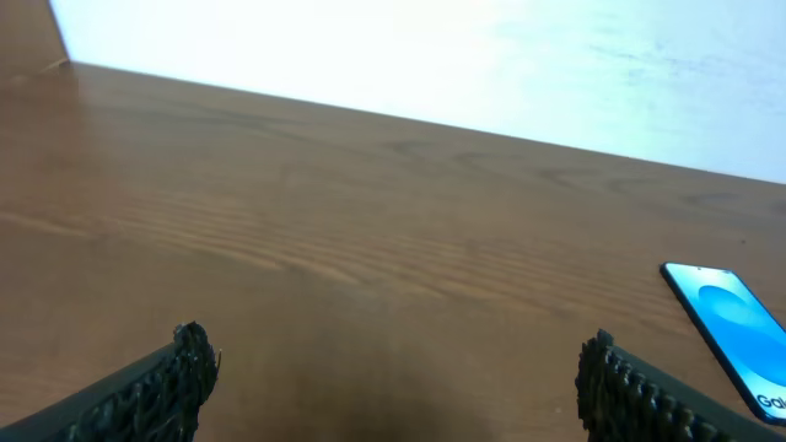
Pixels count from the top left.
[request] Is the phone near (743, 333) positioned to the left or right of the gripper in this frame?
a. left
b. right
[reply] b
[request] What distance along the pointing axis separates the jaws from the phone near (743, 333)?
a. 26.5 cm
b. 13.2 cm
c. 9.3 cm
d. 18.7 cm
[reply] d
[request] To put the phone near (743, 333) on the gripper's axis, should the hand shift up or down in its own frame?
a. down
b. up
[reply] a
